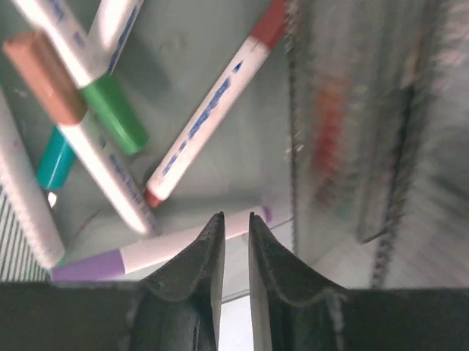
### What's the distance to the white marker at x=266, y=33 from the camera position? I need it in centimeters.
14.5 cm

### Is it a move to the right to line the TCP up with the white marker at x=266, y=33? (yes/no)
yes

